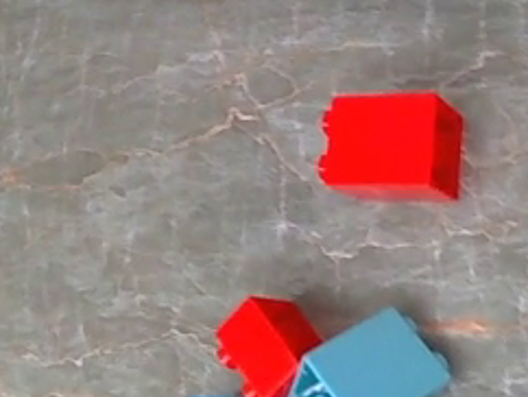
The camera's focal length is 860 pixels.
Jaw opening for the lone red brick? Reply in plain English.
The physical width of the lone red brick comes out to 4.9 cm.
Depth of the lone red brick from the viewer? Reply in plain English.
From the lens, the lone red brick is about 28.4 cm away.
